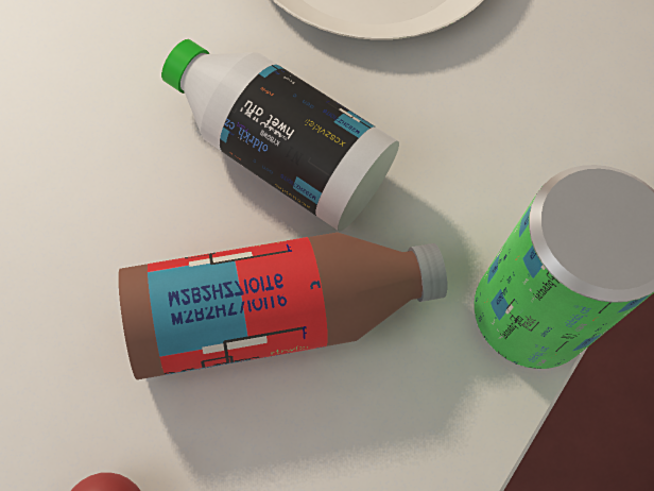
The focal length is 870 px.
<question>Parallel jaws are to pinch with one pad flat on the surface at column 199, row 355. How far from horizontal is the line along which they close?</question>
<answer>23 degrees</answer>
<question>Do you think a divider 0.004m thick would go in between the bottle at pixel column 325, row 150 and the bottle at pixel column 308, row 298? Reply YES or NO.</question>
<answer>YES</answer>
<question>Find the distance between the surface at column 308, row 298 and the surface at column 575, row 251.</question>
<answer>0.131m</answer>
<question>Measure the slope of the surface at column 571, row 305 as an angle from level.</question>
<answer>90 degrees</answer>
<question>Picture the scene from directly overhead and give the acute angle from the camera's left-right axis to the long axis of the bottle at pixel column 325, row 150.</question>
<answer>36 degrees</answer>
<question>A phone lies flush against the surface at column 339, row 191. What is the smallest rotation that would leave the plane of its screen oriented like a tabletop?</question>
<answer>47 degrees</answer>
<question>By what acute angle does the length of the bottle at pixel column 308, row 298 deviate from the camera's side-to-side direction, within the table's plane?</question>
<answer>12 degrees</answer>
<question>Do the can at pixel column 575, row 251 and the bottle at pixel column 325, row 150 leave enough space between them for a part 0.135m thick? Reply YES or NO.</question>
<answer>NO</answer>
